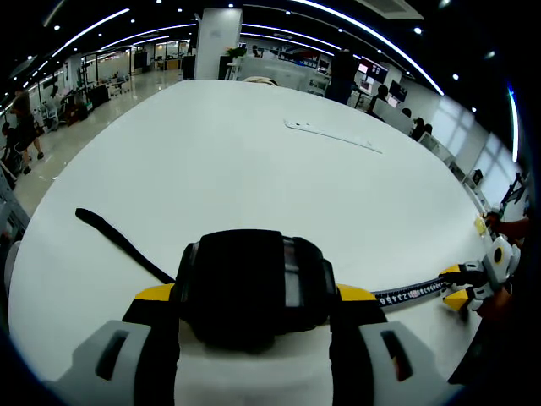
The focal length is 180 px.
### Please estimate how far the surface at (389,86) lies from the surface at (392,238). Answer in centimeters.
approx 436.4 centimetres

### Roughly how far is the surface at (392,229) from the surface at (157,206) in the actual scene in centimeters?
They're about 31.1 centimetres apart.

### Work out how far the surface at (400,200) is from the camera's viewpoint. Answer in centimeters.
Roughly 27.0 centimetres from the viewpoint.

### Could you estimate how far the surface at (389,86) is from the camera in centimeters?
Somewhere near 249.2 centimetres.

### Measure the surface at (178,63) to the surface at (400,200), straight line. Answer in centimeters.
Around 609.5 centimetres.

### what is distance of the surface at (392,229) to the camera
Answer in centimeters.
The depth is 21.2 centimetres.

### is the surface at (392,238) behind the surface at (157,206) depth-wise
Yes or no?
Yes

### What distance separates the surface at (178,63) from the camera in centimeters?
That's 359.6 centimetres.

